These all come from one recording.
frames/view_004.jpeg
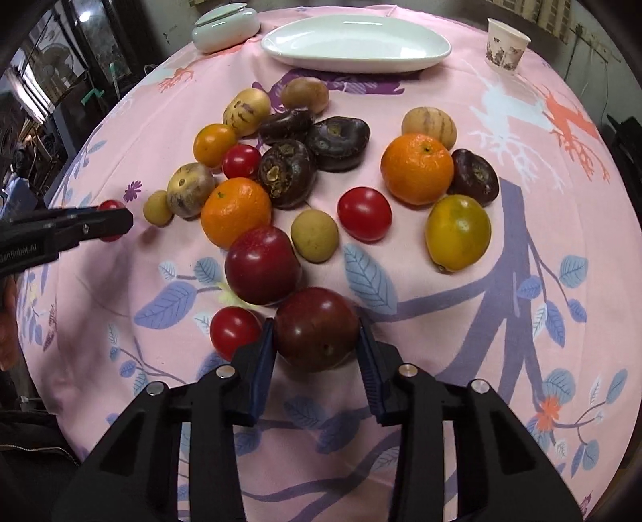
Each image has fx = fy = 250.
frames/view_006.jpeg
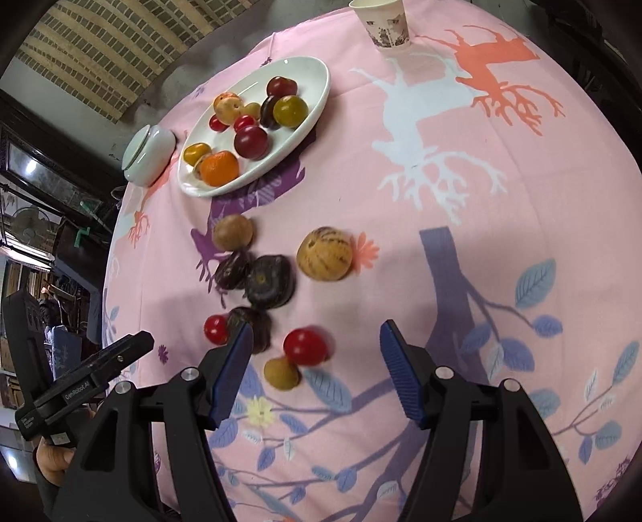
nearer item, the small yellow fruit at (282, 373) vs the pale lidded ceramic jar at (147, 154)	small yellow fruit
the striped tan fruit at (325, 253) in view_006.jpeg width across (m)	0.041
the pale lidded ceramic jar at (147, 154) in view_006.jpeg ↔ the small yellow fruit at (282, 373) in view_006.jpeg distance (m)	0.465
